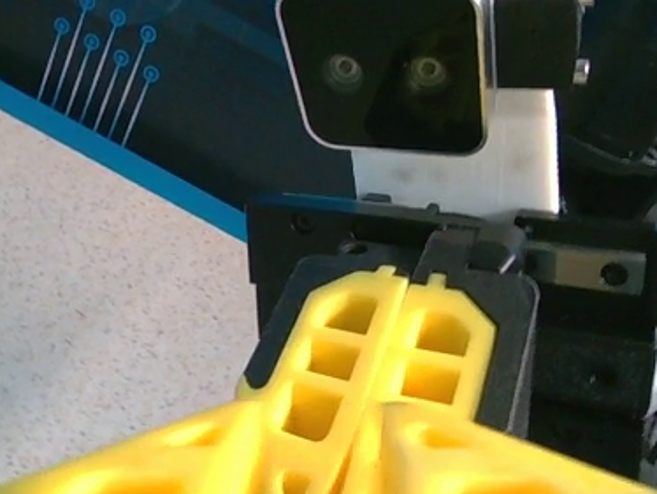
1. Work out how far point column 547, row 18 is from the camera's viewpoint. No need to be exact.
It's 0.13 meters away.
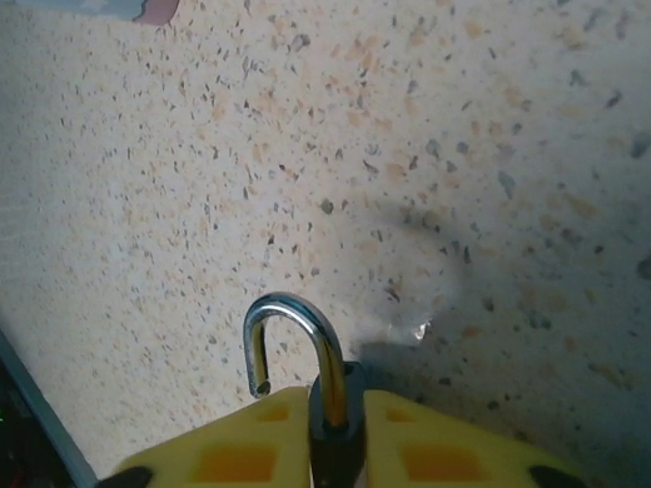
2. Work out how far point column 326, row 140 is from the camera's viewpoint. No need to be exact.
It's 0.11 meters away.
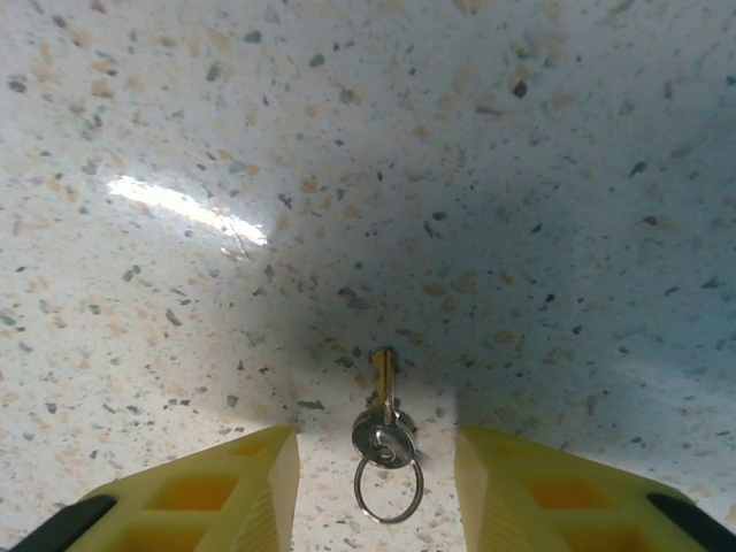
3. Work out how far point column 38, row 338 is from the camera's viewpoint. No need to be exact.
It's 0.10 meters away.
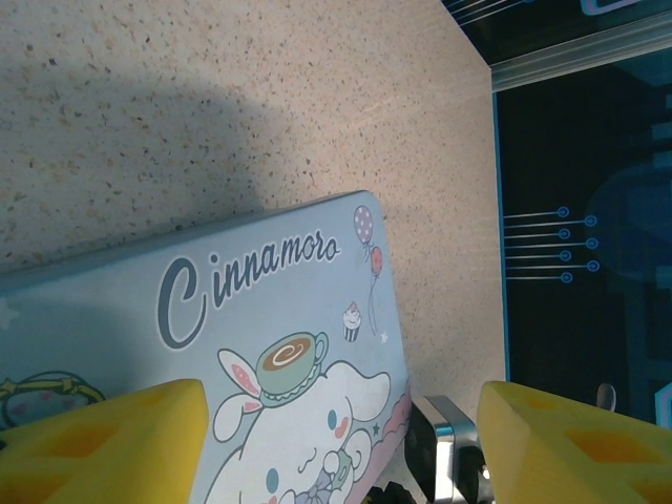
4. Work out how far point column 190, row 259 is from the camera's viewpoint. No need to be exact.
It's 0.11 meters away.
